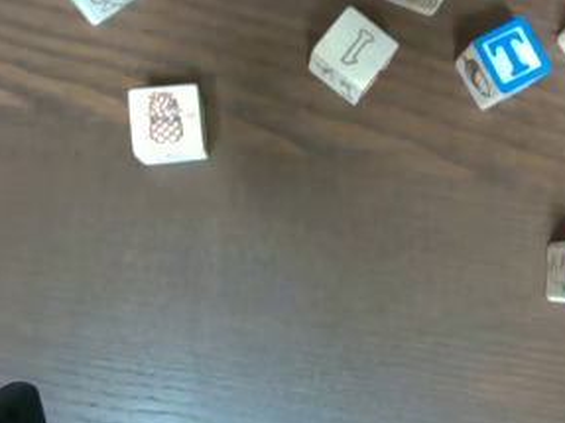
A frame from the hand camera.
camera depth of pixel 398,16 = 32.8 centimetres
est. distance pixel 333,353 to pixel 501,305 = 8.8 centimetres
sensor-to-pixel 501,305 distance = 31.5 centimetres
measured depth of pixel 235,150 = 31.8 centimetres
pixel 302,168 camera range = 31.9 centimetres
pixel 69,309 ↔ pixel 302,168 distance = 12.8 centimetres
